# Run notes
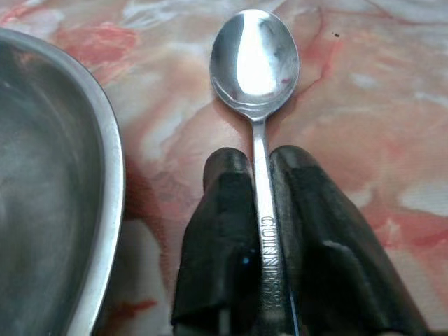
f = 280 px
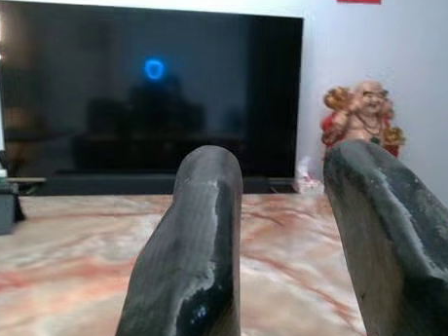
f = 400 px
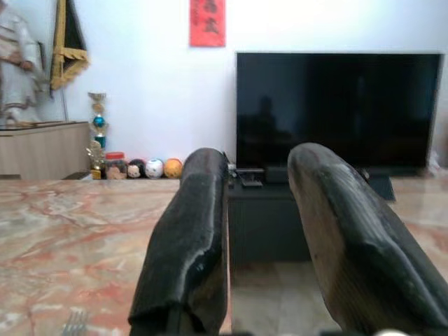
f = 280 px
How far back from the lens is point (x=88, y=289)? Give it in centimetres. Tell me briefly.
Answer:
I'd estimate 38.0 cm.
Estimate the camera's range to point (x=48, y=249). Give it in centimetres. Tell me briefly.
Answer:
I'd say 48.6 cm.
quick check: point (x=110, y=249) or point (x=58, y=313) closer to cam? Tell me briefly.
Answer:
Looks like point (x=58, y=313).
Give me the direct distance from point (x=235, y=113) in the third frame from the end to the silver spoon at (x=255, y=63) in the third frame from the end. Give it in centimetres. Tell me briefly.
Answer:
Around 2.6 cm, point to point.
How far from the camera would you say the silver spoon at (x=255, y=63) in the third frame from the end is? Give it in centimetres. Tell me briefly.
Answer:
That's 13.0 cm.
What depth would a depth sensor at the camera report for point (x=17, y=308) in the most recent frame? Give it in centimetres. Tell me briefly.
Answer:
34.4 cm from the camera.
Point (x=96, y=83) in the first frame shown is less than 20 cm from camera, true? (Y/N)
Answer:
Y
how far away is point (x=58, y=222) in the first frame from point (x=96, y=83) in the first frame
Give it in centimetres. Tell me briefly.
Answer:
The distance is about 4.9 cm.
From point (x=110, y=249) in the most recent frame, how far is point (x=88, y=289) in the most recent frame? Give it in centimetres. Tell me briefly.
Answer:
Roughly 11.1 cm.
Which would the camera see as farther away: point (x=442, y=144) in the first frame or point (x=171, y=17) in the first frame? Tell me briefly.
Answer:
Point (x=171, y=17) in the first frame, by depth.
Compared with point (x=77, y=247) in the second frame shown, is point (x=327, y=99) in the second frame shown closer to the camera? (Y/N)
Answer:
N
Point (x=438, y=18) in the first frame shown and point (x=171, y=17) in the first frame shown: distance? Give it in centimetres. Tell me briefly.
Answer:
My estimate is 15.9 cm.
